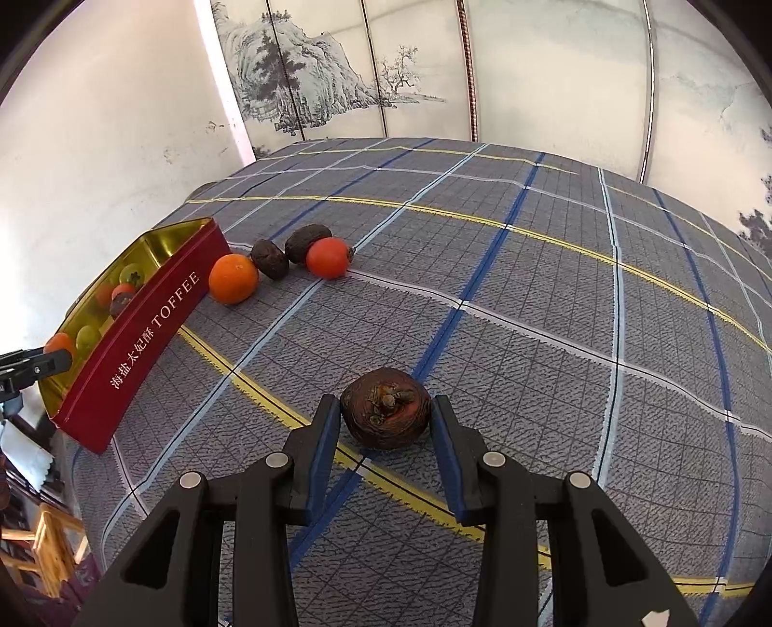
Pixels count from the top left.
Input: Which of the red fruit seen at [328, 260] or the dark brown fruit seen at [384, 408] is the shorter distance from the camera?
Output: dark brown fruit
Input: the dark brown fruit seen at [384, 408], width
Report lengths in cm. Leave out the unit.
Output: 3.4
